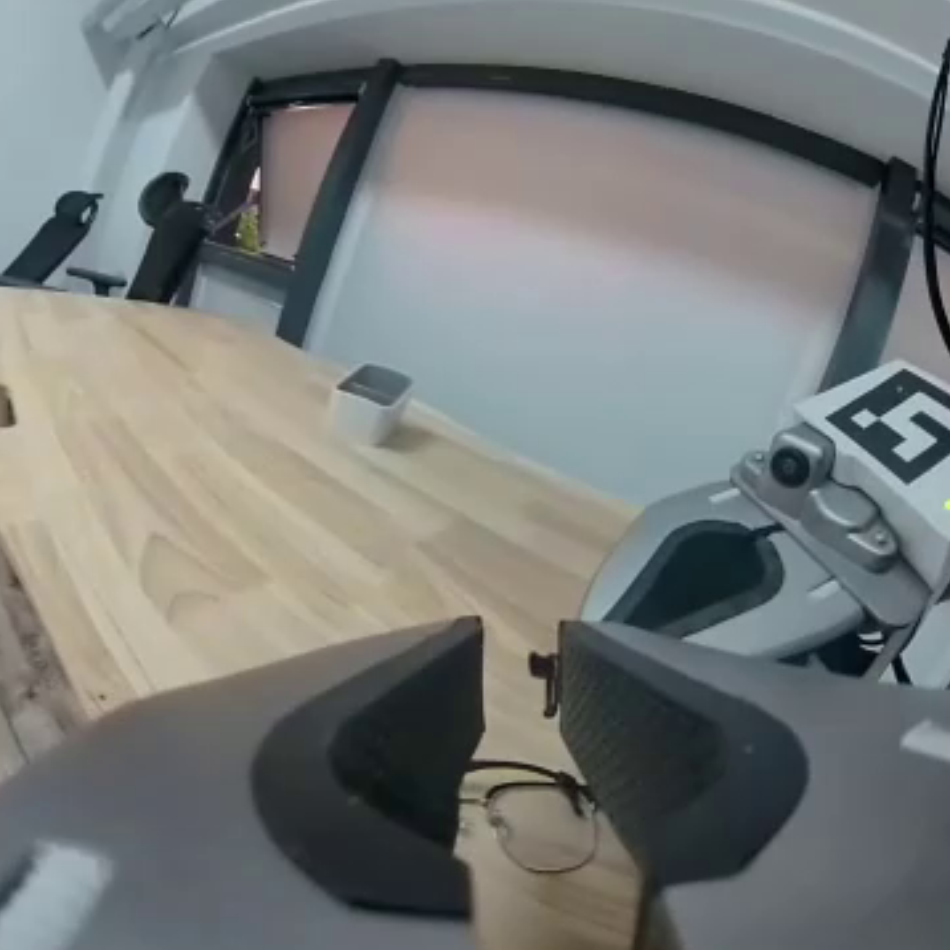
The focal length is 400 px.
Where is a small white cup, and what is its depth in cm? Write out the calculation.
Pixel: (372, 404)
Edges: (334, 392), (401, 417)
Size in the image = sqrt((401 - 334)^2 + (417 - 392)^2) = 72 px
Physical size: about 10.0 cm
Distance from the camera = focal length * physical size / size in the image = 400 * 10.0 / 72 = 55.6 cm
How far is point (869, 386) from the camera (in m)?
0.149
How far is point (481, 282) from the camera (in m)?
1.218
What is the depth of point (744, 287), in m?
0.967
